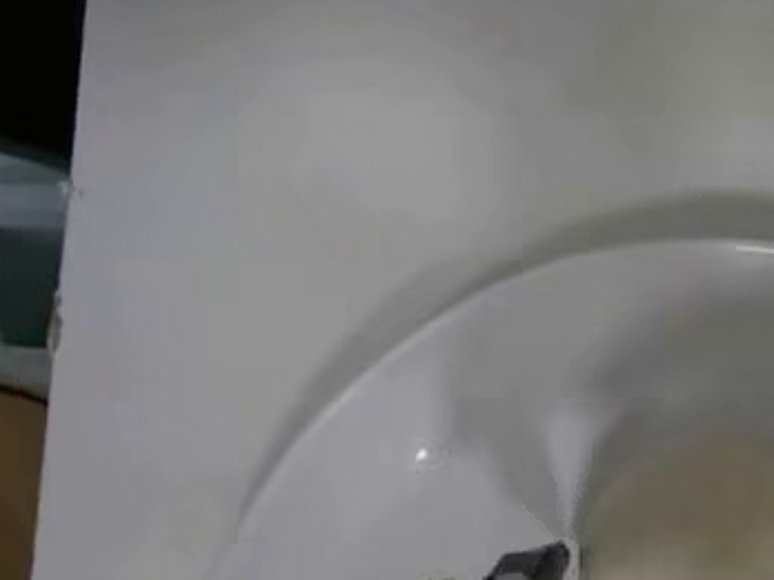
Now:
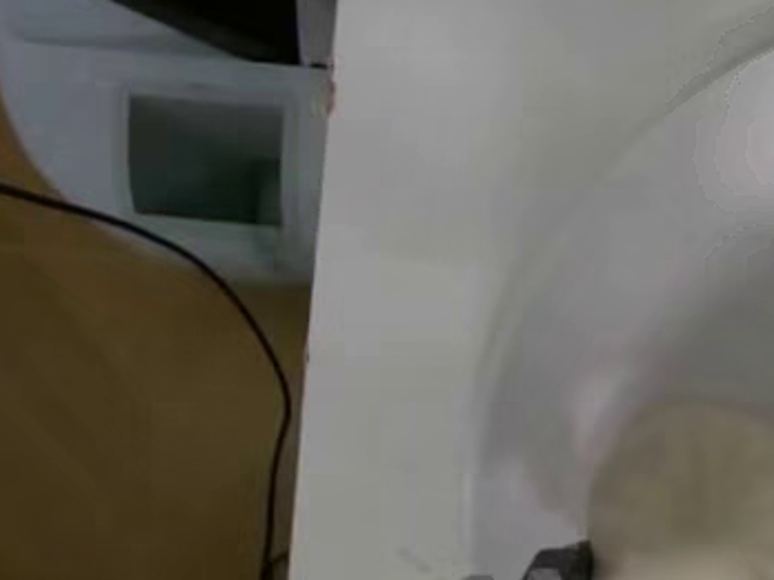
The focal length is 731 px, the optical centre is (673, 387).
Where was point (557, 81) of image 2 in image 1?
[289, 309]
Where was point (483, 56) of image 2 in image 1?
[214, 287]
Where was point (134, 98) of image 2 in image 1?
out of view
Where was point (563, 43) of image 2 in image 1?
[295, 271]
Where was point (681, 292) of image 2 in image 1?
[412, 525]
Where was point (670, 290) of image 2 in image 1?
[400, 524]
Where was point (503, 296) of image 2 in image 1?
[239, 531]
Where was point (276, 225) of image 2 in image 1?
hidden
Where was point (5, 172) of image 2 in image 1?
out of view
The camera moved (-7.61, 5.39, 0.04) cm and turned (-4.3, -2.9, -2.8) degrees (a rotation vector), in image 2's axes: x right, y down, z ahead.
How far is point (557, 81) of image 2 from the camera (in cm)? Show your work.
Match in image 1: (289, 309)
Lens distortion: small
With the camera's turn undone = (289, 309) rotated by (4.3, 2.9, 2.8) degrees = (336, 238)
Parallax in x = 336 - 557 = -221 px
Pixels from centre = 336 - 673 = -337 px
Depth = (focal length * move right - pixels from centre * move ahead) / parallax = (731 * (-7.61) - (-337) * 0.04) / (-221) = (-5562.91 - (-13.48)) / (-221) = -5549.43 / (-221) = 25.1 cm
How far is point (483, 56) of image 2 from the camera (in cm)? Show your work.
Match in image 1: (214, 287)
Lens distortion: small
With the camera's turn undone = (214, 287) rotated by (4.3, 2.9, 2.8) degrees = (265, 213)
Parallax in x = 265 - 483 = -218 px
Pixels from centre = 265 - 673 = -408 px
Depth = (focal length * move right - pixels from centre * move ahead) / parallax = (731 * (-7.61) - (-408) * 0.04) / (-218) = (-5562.91 - (-16.32)) / (-218) = -5546.59 / (-218) = 25.4 cm
